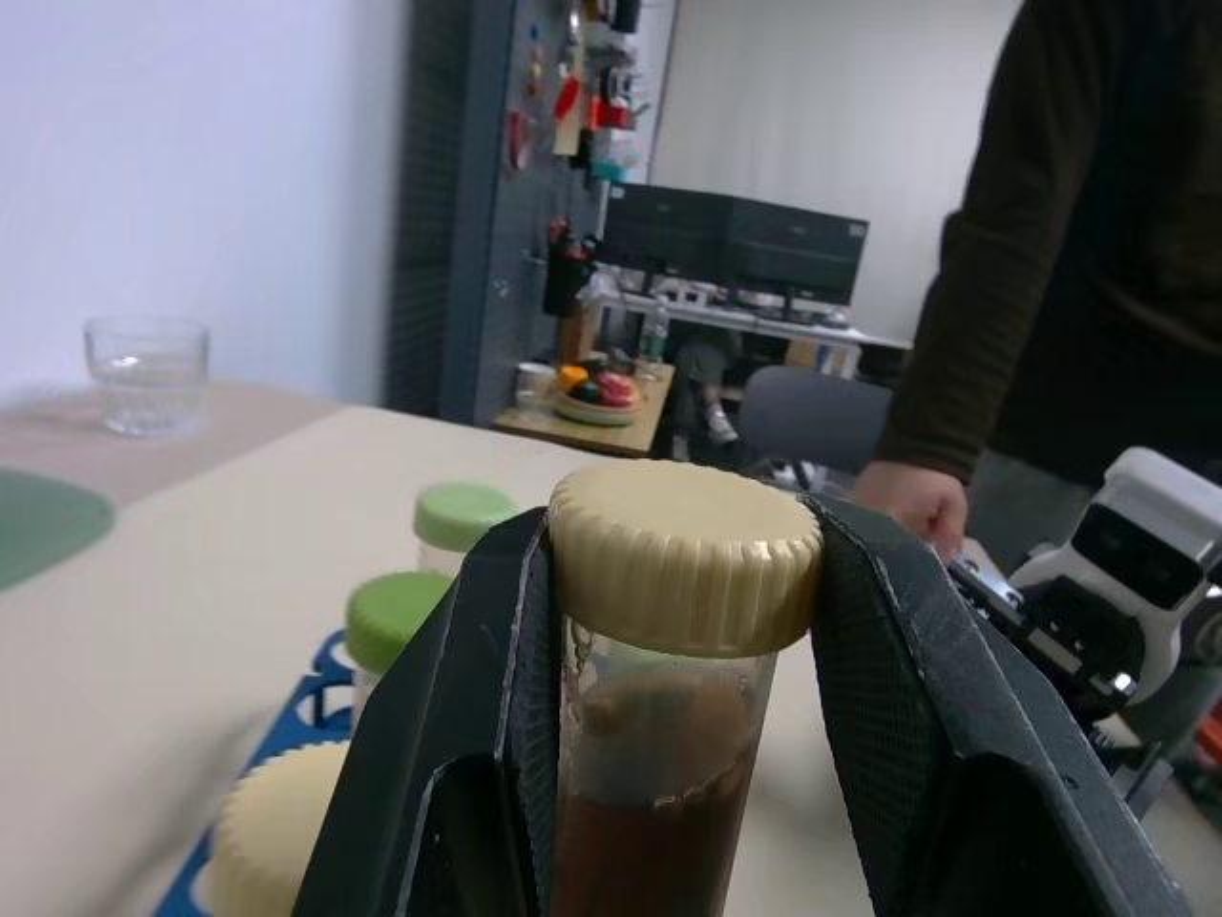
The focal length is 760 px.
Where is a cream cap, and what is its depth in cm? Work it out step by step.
Pixel: (686, 554)
Opposite edges: (552, 541), (816, 579)
Size in pixels = √((816 − 552)² + (579 − 541)²) = 267 px
Actual size ≈ 2.9 cm
Distance from the camera = focal length × actual size / size in pixels = 760 × 2.9 / 267 = 8.3 cm
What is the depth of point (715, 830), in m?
0.090
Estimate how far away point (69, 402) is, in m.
0.630
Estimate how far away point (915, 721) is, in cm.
6.0
